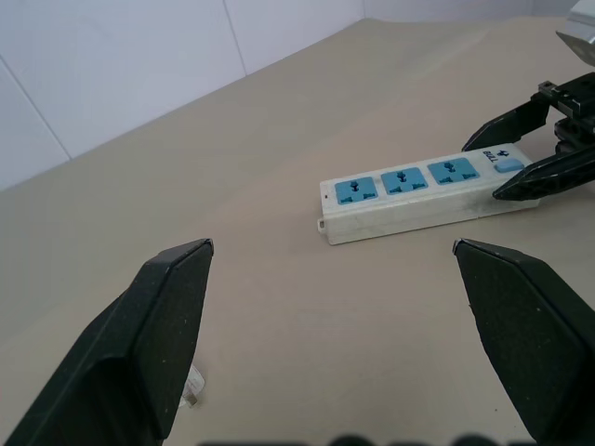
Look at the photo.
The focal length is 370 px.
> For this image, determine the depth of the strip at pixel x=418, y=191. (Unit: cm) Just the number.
29.1
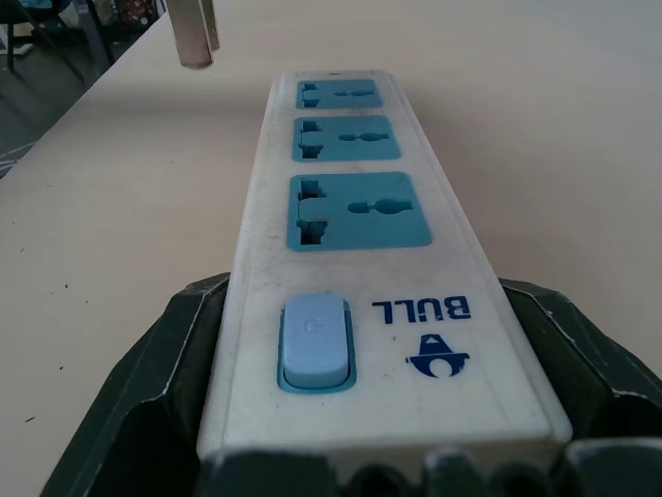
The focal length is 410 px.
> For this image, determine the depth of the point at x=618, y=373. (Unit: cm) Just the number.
6.0
